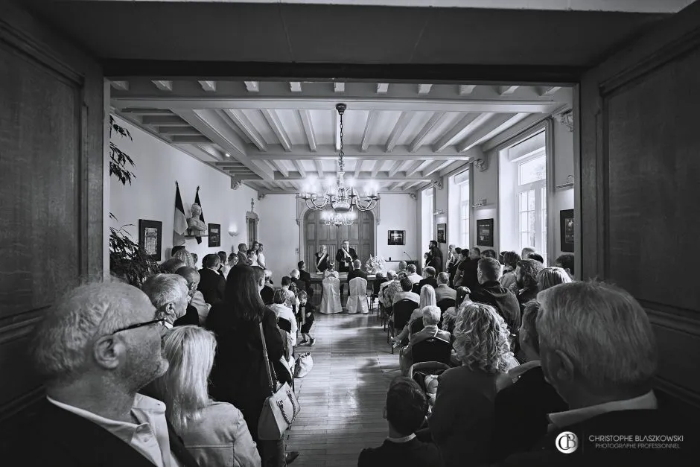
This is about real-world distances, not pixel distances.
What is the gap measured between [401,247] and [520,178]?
7.64 meters

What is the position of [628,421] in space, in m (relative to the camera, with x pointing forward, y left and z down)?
(0.78, -0.60, 0.40)

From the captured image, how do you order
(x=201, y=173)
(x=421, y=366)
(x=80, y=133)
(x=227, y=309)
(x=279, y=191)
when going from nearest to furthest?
1. (x=80, y=133)
2. (x=227, y=309)
3. (x=421, y=366)
4. (x=201, y=173)
5. (x=279, y=191)

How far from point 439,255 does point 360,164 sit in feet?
10.7

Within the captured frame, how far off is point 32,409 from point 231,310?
100 cm

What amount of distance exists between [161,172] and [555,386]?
249 inches

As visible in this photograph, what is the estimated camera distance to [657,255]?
139 cm

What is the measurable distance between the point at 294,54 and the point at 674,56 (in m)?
1.46

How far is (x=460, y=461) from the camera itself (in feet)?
5.54

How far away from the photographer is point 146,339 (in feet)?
3.51

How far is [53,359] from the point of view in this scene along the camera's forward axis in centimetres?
94

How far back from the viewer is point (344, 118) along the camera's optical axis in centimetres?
595

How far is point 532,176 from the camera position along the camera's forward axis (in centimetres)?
648

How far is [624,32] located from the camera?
1.44 metres

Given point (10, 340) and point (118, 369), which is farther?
point (10, 340)

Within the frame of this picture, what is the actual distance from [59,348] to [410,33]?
157cm

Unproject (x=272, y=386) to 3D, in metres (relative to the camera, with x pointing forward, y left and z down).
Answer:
(2.30, 0.49, 0.97)

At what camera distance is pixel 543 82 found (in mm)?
1839

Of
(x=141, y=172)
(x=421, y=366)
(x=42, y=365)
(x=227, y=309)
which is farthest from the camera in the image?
(x=141, y=172)

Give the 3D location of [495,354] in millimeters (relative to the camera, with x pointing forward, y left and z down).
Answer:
(1795, -719, 595)

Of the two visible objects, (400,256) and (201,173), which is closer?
(201,173)

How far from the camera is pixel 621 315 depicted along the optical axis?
884 mm

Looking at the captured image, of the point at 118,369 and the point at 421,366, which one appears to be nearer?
the point at 118,369
